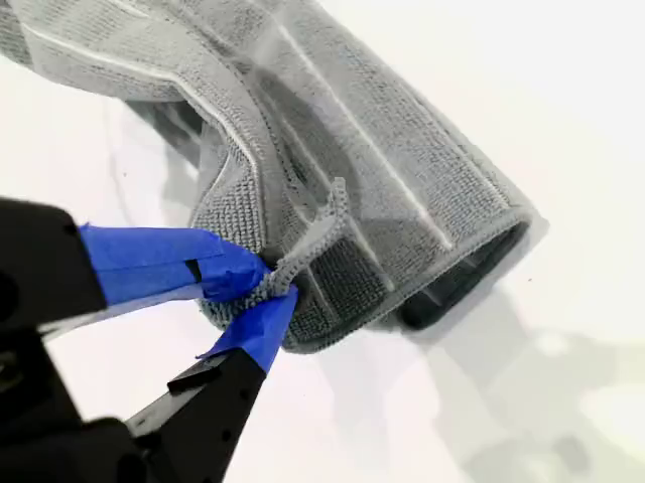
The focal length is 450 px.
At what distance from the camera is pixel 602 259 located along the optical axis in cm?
17.8

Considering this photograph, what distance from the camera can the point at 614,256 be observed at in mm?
175

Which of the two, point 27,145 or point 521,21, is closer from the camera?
point 521,21

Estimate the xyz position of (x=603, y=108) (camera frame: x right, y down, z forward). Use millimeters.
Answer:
(103, -49, 170)

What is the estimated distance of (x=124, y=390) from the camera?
37.3 centimetres

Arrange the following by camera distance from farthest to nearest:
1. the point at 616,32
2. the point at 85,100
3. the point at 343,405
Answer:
the point at 85,100 > the point at 343,405 > the point at 616,32

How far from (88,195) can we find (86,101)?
7.2 cm

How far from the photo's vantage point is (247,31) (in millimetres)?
217

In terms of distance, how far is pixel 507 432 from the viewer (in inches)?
7.81

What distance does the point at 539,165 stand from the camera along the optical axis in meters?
0.18

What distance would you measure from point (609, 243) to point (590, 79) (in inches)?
2.44

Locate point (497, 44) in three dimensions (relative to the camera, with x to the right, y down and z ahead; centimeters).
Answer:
(6.9, -7.9, 18.4)

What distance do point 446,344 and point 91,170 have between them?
0.29 meters

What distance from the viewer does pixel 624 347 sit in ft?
0.58

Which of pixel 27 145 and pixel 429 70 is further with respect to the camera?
pixel 27 145

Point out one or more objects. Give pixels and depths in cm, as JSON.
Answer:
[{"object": "towel", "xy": [383, 170], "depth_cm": 17.9}]

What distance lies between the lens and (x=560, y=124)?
178 millimetres

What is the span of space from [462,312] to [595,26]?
12.3cm
